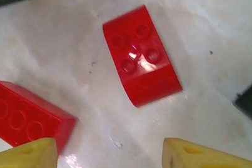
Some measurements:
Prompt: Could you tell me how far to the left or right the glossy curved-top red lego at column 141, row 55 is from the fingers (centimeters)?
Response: Should be 2 cm to the right.

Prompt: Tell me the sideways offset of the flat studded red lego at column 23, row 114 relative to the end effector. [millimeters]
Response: Best guess: 56 mm to the left.

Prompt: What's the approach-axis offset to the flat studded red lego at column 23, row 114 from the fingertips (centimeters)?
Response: 6 cm in the pointing direction.

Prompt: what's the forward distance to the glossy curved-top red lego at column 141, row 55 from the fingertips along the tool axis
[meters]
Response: About 0.06 m along the axis.

